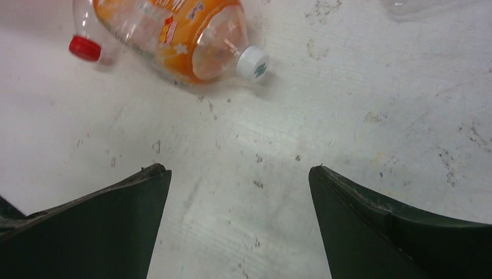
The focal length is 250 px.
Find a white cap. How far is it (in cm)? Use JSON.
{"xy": [253, 60], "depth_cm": 21.6}
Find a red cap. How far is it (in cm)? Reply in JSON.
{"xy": [84, 49], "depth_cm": 29.4}
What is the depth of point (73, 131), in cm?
32.0
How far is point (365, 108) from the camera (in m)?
0.229
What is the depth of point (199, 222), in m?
0.248
